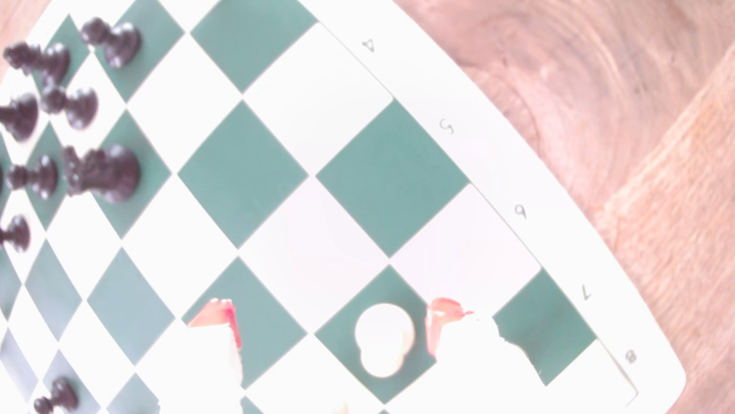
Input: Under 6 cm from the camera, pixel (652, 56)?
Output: no
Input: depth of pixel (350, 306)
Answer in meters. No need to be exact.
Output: It's 0.16 m away.
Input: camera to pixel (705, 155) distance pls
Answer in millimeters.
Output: 150 mm, roughly.
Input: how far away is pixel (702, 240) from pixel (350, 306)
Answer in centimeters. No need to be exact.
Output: roughly 14 cm
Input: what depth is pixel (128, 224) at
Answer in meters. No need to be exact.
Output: 0.16 m.
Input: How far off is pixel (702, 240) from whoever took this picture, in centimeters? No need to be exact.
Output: Its depth is about 15 cm.
